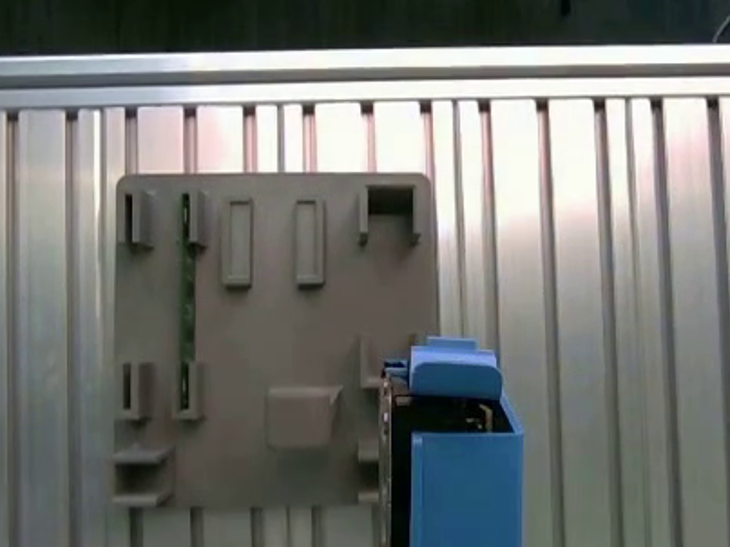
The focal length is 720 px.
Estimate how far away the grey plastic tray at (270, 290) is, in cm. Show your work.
Physical size ~ 21.2 cm
Edges: (275, 176), (275, 504)
Apparent size = 504 - 176 = 328 px
Depth = focal length * physical size / apparent size = 720 * 21.2 / 328 = 46.5 cm
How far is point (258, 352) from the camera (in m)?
0.46
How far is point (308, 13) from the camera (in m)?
1.32
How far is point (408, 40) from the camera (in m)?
1.32
